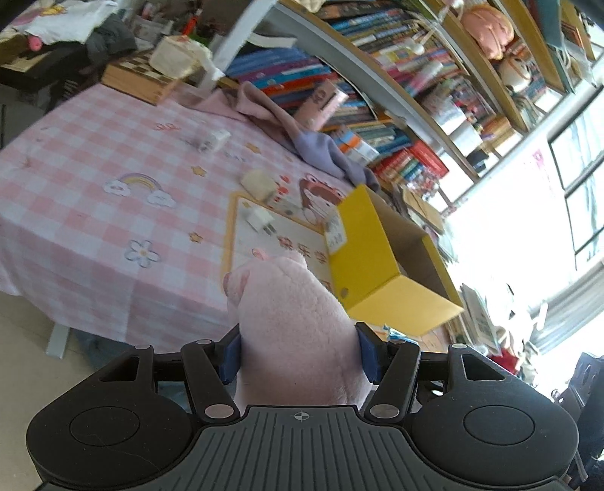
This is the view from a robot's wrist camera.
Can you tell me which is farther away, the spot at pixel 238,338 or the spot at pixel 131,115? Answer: spot at pixel 131,115
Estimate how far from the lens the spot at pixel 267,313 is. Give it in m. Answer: 0.120
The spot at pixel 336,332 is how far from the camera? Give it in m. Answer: 0.120
